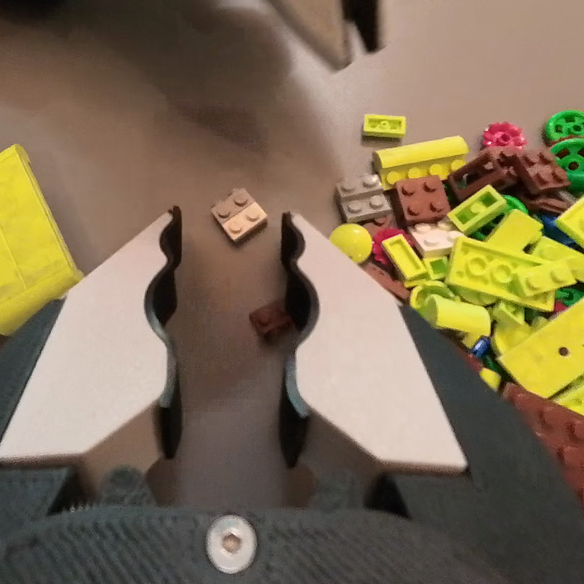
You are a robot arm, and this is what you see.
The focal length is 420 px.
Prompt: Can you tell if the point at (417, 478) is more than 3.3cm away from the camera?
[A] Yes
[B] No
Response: A

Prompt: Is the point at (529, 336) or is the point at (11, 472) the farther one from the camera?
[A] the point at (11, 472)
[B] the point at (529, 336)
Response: B

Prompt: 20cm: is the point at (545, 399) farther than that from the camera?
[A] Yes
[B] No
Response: B

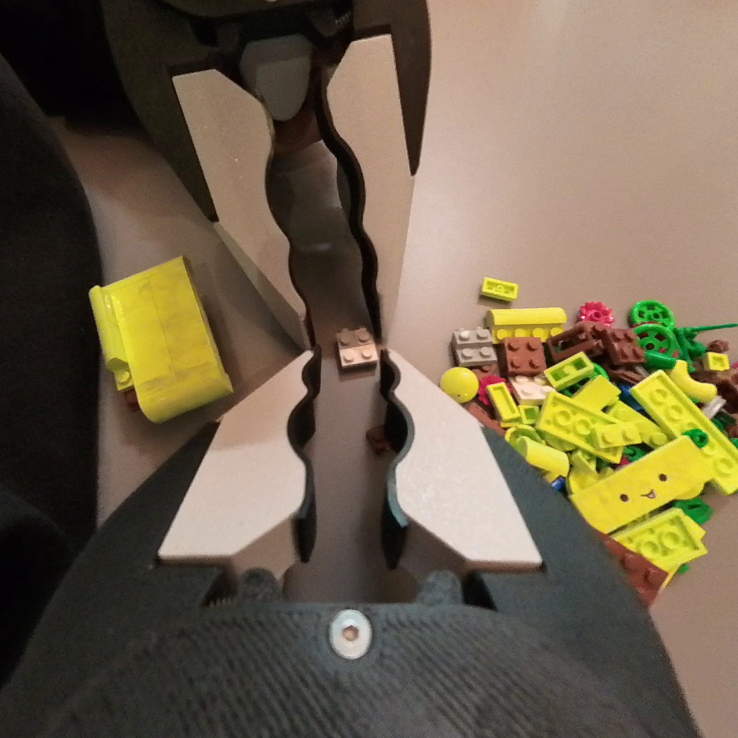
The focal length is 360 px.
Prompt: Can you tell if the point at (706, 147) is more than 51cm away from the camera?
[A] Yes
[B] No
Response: B

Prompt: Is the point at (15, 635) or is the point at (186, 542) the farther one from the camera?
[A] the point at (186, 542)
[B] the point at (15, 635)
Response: B

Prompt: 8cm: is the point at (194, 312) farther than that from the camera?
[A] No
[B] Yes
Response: B

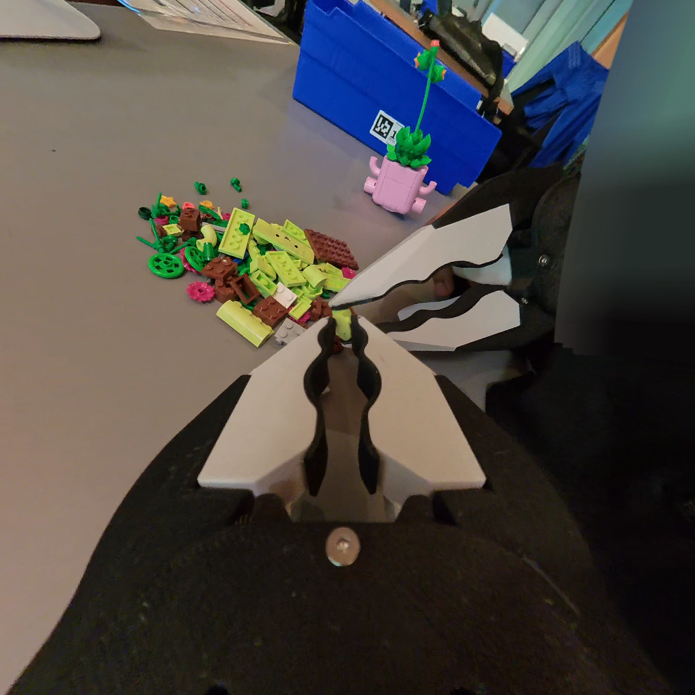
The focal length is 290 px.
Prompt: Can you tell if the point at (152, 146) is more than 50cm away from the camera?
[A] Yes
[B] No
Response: B

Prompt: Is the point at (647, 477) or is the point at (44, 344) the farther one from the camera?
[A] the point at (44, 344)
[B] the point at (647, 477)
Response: B

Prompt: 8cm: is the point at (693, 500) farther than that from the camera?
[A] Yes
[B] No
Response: A

